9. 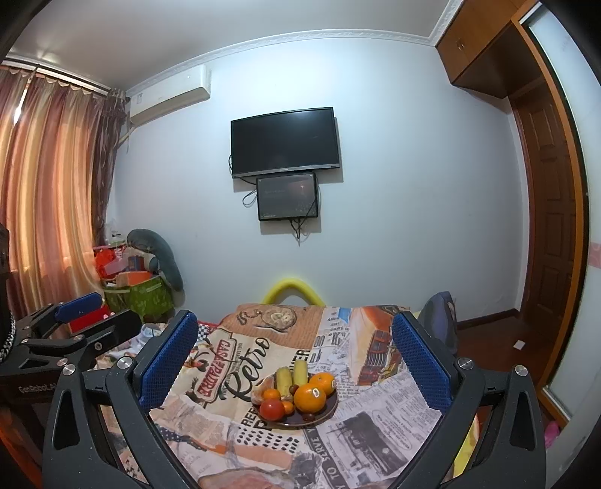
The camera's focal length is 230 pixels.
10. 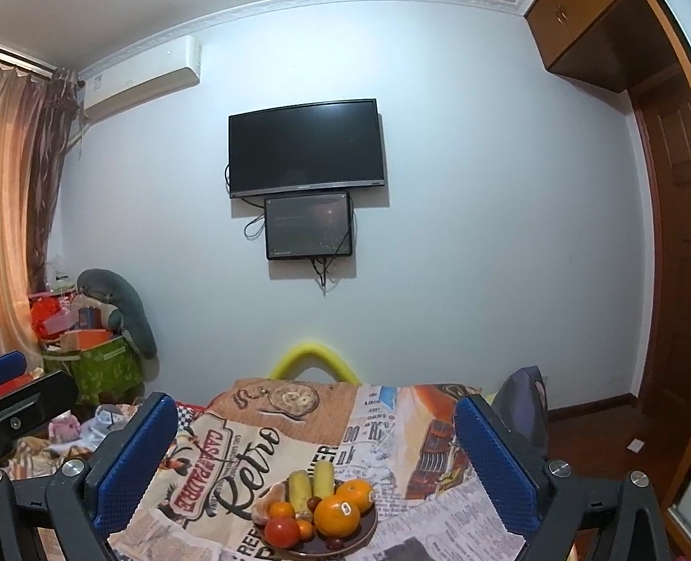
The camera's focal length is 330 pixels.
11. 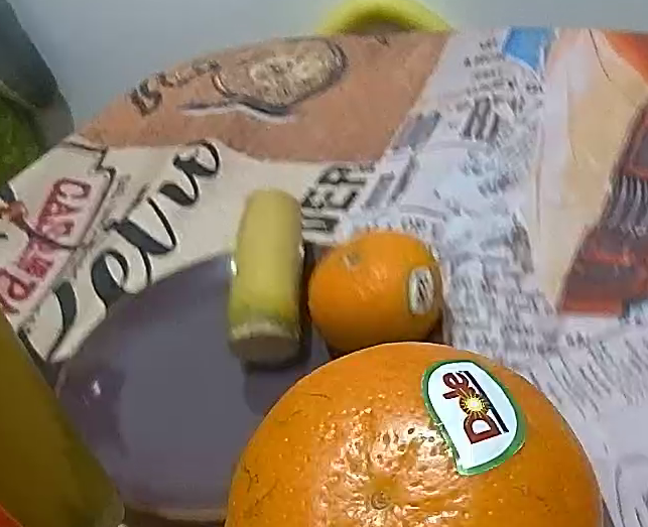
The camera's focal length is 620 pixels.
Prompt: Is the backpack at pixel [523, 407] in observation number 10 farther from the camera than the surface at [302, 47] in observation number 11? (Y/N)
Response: Y

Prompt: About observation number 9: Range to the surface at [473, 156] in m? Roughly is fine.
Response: 1.30

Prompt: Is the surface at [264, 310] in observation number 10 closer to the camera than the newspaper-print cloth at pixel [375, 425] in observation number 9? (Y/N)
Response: N

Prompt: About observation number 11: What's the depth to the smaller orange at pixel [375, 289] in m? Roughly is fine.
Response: 0.27

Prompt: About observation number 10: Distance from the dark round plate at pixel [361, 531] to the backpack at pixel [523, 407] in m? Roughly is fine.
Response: 1.26

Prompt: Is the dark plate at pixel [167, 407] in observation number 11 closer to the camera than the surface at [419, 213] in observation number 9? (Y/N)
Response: Y

